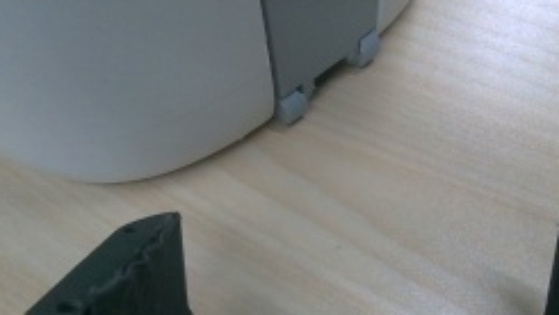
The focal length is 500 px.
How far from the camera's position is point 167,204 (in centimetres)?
13.3

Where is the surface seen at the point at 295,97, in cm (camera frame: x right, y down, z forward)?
(0.5, -1.6, 13.6)

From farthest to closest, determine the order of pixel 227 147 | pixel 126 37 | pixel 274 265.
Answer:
pixel 227 147 > pixel 274 265 > pixel 126 37

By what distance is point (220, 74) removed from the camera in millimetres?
115

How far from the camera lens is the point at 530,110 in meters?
0.137

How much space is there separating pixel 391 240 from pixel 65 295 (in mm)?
77

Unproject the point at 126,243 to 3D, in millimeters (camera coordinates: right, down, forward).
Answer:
(-24, 14, 80)

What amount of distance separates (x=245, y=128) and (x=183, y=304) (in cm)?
5.2

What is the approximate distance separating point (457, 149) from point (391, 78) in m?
0.031

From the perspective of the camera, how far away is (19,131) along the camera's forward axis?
0.373 feet

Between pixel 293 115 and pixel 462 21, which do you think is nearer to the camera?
pixel 293 115

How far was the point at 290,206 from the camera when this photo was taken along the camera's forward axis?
5.03 inches

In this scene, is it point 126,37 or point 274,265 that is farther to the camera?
point 274,265

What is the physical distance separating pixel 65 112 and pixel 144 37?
0.025m

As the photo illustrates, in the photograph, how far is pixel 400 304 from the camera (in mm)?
109

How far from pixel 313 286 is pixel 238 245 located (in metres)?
0.022

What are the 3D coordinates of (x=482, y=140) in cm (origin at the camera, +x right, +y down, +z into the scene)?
(5.6, -0.5, 13.3)

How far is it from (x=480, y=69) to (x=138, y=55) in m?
0.100

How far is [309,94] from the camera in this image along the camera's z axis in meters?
0.141

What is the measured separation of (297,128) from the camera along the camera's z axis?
0.468 ft

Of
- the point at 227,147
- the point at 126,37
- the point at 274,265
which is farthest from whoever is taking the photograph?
the point at 227,147

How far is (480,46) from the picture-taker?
0.504 feet

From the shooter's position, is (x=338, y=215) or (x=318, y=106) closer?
(x=338, y=215)
